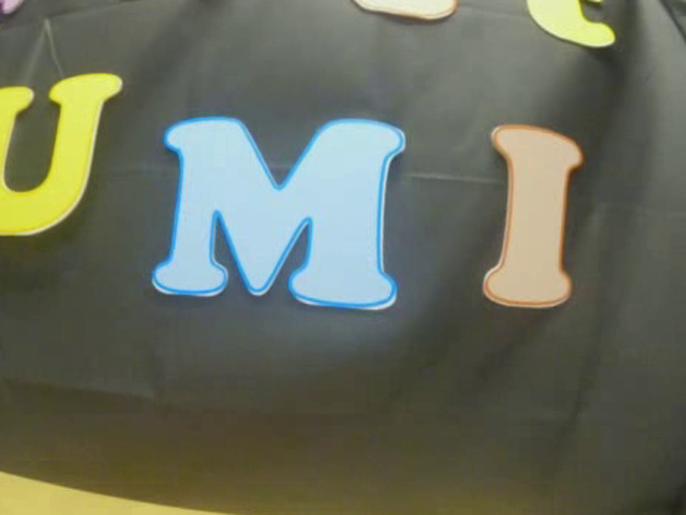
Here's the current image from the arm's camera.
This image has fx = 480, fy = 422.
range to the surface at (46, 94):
65 centimeters
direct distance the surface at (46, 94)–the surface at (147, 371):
57 centimeters
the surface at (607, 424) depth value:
62 centimeters
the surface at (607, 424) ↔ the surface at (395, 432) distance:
36 centimeters
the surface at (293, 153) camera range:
67 centimeters
